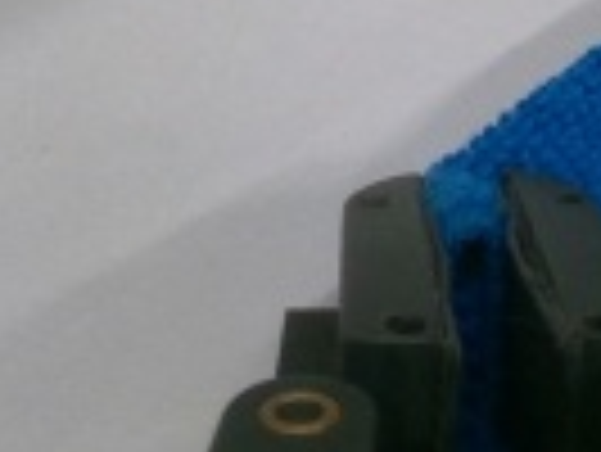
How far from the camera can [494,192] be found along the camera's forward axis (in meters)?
0.10

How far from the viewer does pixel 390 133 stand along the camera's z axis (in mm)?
125

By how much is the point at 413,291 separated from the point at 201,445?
0.128 feet

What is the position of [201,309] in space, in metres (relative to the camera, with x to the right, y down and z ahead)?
(-0.011, 0.009, 0.112)

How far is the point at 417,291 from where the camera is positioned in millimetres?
77

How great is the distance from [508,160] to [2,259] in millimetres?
57

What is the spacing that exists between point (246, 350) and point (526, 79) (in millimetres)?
53

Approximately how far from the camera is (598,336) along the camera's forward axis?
70mm

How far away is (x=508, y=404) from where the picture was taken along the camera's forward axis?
0.281 ft

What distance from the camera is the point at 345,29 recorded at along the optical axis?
13.1cm

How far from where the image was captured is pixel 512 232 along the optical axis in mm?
88

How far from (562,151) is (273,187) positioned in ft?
0.12

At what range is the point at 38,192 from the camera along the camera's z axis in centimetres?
11.6

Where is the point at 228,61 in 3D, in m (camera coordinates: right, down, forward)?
(-0.009, -0.021, 0.126)

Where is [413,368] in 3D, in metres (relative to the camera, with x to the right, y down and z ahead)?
(0.008, 0.010, 0.072)

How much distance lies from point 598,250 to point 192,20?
68 millimetres

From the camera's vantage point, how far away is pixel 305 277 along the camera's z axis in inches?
4.53
